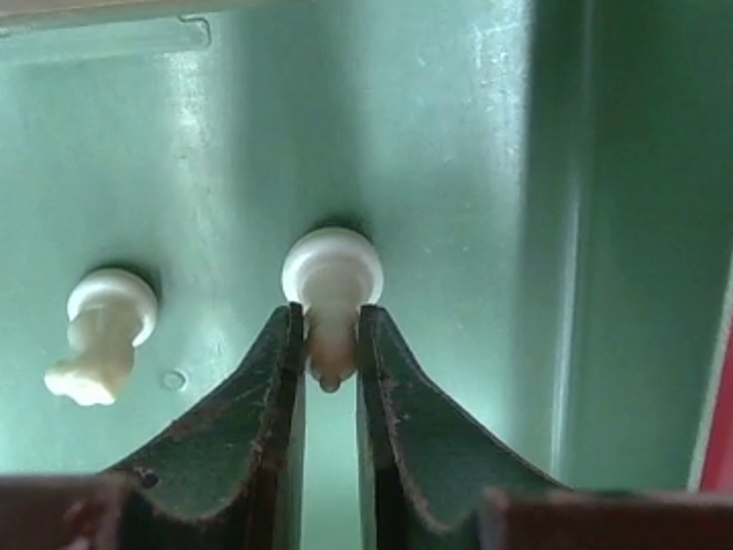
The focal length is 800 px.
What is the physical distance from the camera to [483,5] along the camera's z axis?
0.139m

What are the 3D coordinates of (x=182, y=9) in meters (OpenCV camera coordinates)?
(-0.017, -0.025, 0.073)

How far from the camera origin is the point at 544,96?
149mm

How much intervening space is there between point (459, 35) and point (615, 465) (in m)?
0.088

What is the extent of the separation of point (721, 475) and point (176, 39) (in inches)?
5.22

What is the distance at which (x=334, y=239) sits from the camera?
154mm

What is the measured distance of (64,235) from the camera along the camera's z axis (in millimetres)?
159

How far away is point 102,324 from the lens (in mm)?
154

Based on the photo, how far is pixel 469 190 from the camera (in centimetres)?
15.8

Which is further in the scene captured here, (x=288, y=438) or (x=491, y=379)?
(x=491, y=379)

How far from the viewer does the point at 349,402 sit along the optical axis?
184 millimetres

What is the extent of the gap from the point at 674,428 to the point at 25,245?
0.125 meters

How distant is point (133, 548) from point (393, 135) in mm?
125

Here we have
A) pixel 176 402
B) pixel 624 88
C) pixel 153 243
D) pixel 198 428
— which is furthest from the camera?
pixel 176 402

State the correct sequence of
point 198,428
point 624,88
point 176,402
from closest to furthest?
1. point 198,428
2. point 624,88
3. point 176,402

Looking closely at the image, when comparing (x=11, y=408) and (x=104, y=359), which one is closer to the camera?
(x=104, y=359)

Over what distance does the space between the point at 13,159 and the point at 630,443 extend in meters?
0.127

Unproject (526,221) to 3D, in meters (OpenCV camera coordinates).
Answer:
(0.032, -0.011, 0.162)

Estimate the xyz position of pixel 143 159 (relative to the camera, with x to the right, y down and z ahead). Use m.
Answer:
(-0.043, -0.022, 0.151)

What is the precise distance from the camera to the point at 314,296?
0.145 m

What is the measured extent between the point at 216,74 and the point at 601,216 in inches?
3.00

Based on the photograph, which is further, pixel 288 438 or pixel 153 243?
pixel 153 243

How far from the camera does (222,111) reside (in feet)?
0.483
